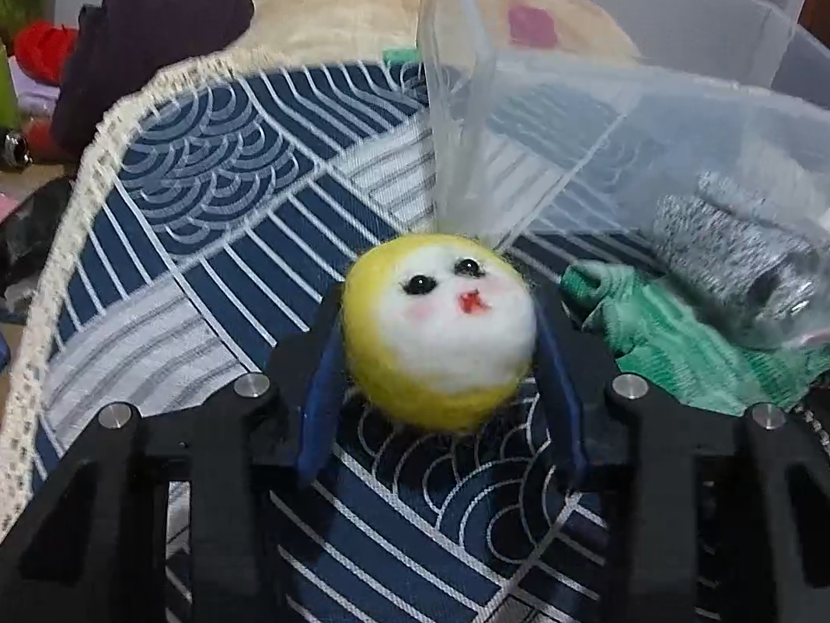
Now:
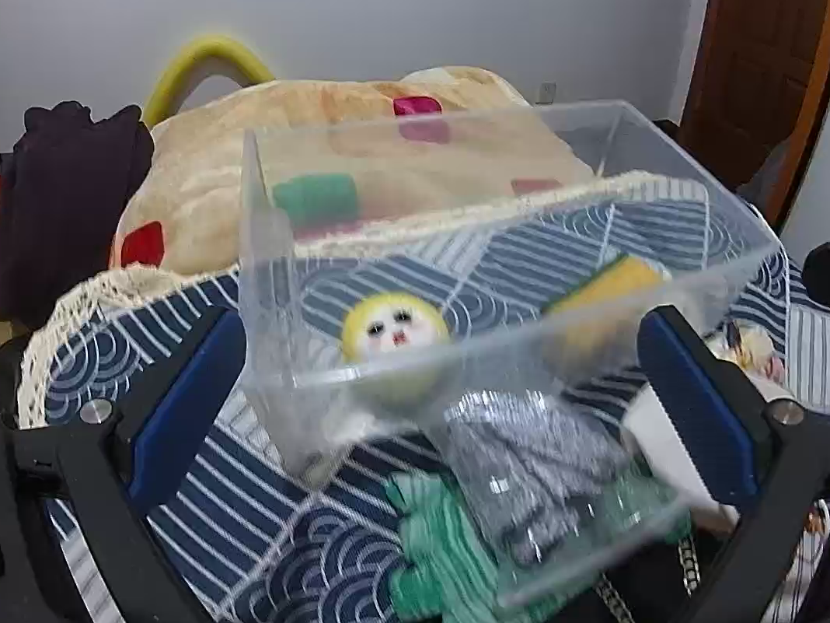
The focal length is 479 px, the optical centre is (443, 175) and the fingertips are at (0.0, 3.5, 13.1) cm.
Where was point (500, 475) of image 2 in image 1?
[735, 234]
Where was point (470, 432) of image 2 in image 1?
[684, 200]
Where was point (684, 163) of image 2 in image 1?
[825, 61]
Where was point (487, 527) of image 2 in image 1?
[727, 288]
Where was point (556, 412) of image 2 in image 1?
[766, 197]
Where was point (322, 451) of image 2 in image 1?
[483, 234]
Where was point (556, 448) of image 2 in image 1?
[780, 221]
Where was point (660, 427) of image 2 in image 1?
out of view
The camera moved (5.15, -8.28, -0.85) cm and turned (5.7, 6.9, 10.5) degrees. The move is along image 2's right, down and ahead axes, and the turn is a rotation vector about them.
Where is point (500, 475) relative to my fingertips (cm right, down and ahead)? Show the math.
In image 1: (735, 234)
Lens distortion: too large to triangulate
Estimated depth ≈ 13.3 cm
Right of the camera ≈ 1.9 cm
Down from the camera ≈ 9.8 cm
From the fingertips = (right, down, depth) − fingertips = (1.9, 9.8, 13.3) − (0.0, 3.5, 13.1) = (1.9, 6.3, 0.2) cm
Between the fingers? no
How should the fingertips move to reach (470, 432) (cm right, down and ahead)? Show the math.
In image 1: (684, 200)
Lens distortion: too large to triangulate
Estimated depth ≈ 15.2 cm
Right of the camera ≈ 1.0 cm
Down from the camera ≈ 9.1 cm
From the fingertips = (right, down, depth) − fingertips = (1.0, 9.1, 15.2) − (0.0, 3.5, 13.1) = (1.0, 5.6, 2.1) cm
Between the fingers? no
